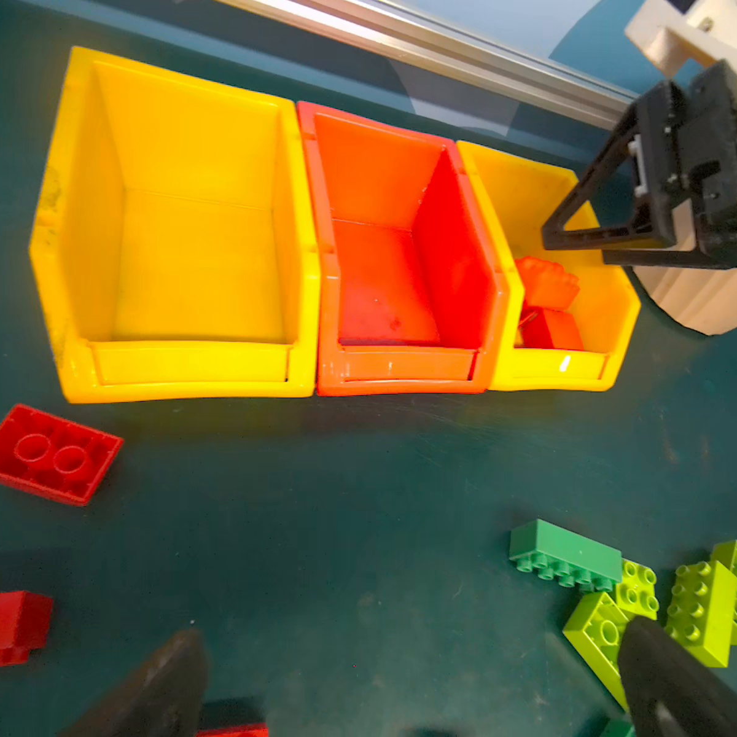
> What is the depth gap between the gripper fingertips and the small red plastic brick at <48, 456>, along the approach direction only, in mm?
95 mm.
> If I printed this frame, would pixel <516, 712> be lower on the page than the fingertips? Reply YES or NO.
YES.
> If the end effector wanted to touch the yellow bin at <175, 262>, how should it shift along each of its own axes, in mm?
154 mm left, 32 mm up and 214 mm forward.
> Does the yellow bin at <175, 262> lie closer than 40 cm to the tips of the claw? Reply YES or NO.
YES.
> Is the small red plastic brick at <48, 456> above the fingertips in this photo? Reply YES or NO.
YES.
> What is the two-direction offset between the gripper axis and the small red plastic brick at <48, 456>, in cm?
16.9 cm left and 2.7 cm down.
